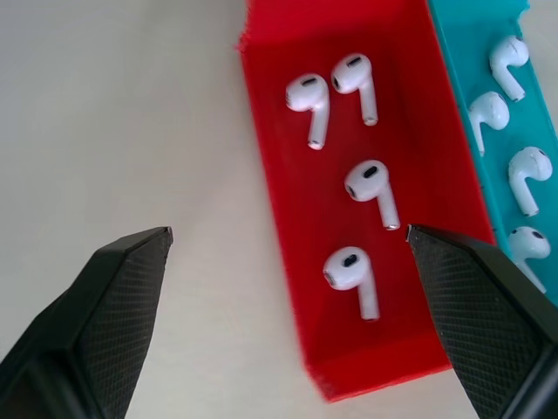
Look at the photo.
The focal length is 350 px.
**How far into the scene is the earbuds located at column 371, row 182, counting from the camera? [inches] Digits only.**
6.8

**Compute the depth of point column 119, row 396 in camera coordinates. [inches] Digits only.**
2.7

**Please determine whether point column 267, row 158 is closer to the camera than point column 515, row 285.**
no

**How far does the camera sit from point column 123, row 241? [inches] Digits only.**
3.2

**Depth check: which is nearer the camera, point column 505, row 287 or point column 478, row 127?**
point column 505, row 287

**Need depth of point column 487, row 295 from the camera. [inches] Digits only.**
2.6

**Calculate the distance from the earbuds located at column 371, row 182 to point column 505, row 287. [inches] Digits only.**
4.4

